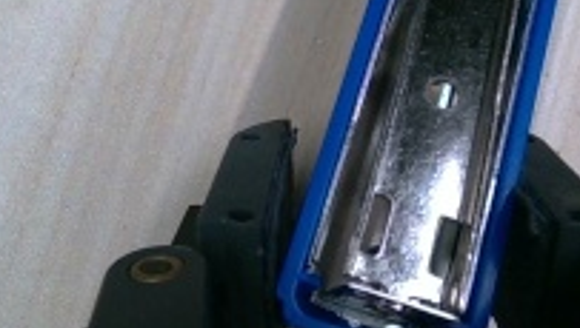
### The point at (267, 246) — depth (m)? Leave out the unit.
0.077

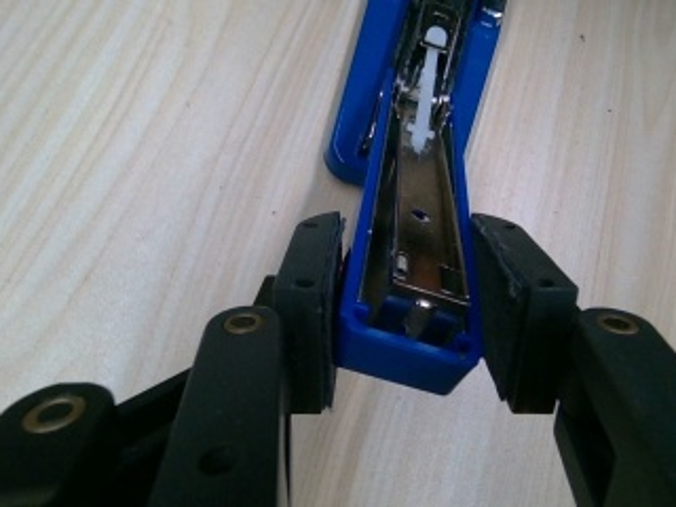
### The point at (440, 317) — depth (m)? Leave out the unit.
0.076

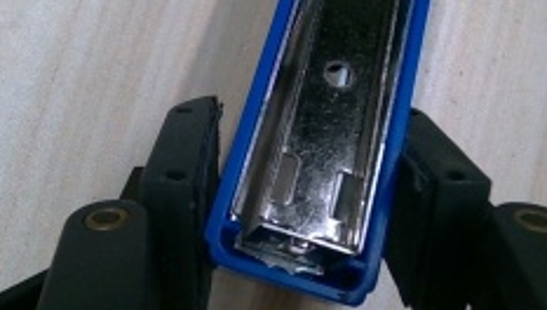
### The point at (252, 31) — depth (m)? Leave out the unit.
0.126

